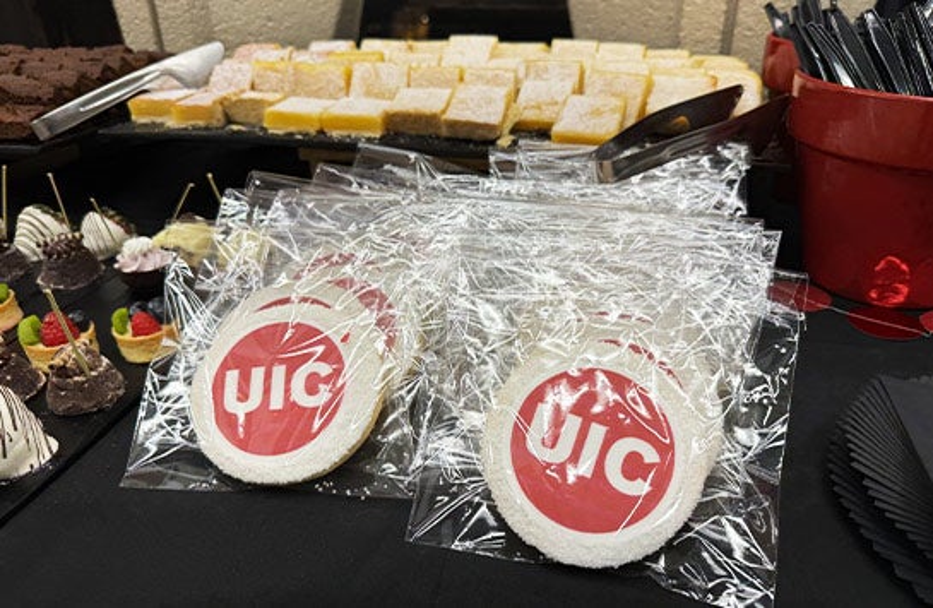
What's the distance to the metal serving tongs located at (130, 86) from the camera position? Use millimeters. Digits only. 690
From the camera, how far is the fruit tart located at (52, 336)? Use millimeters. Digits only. 482
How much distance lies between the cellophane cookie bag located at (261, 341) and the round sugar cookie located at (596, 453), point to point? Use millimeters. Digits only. 152
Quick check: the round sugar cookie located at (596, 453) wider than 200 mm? No
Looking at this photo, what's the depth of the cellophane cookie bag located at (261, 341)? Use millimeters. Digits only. 414
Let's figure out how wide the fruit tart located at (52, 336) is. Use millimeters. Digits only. 39
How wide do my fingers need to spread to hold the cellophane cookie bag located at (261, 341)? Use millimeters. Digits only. 114
